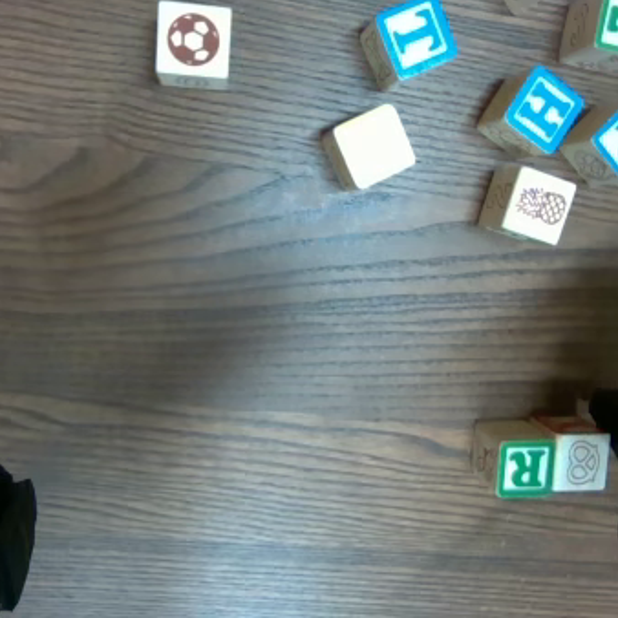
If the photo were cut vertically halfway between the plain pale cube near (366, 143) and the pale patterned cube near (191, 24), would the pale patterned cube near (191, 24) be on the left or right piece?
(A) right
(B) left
(B) left
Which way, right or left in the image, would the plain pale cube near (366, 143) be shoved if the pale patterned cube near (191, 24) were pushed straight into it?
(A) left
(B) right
(B) right
